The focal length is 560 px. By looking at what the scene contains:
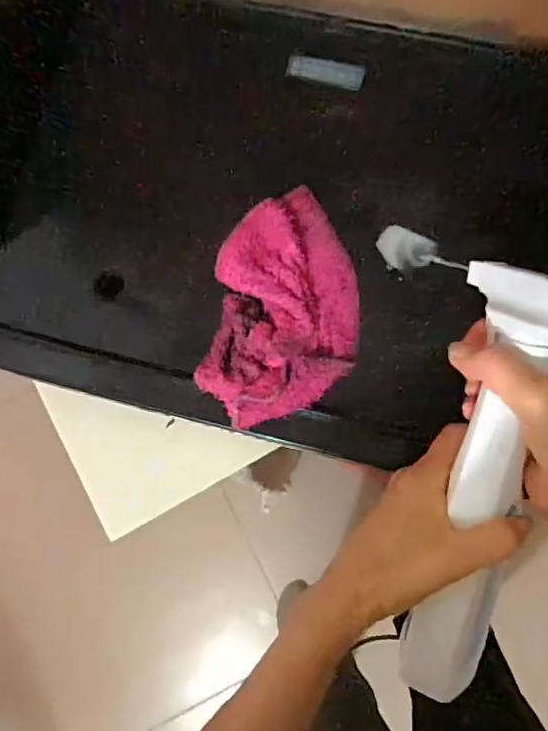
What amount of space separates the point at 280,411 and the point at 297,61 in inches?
10.99

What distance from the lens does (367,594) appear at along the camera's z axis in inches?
11.89

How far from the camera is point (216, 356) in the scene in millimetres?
405

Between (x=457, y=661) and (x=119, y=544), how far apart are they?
5.131ft

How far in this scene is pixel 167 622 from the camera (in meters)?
1.68

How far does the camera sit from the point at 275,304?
40.2 cm

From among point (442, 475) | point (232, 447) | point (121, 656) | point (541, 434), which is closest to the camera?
point (541, 434)

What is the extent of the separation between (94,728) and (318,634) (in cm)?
161.9

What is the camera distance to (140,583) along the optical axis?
171.8cm

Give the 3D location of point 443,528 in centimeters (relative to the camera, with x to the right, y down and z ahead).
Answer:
(9.2, 8.9, 30.0)

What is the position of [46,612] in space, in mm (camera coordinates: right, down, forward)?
(-672, 730, 1668)

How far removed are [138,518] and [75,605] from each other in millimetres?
1408

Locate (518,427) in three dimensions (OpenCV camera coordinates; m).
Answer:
(0.128, 0.032, 0.288)

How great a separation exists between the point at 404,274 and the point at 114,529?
32.0 cm

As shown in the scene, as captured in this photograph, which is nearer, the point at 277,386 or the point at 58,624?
the point at 277,386

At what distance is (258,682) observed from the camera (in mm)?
309

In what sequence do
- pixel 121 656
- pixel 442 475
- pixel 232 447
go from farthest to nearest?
pixel 121 656, pixel 232 447, pixel 442 475

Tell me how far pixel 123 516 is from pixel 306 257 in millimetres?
269

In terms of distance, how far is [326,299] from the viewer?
40.8 cm

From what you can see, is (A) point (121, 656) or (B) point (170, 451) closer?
(B) point (170, 451)

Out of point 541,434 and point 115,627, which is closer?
point 541,434

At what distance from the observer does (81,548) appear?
5.638ft

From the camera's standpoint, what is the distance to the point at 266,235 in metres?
0.41
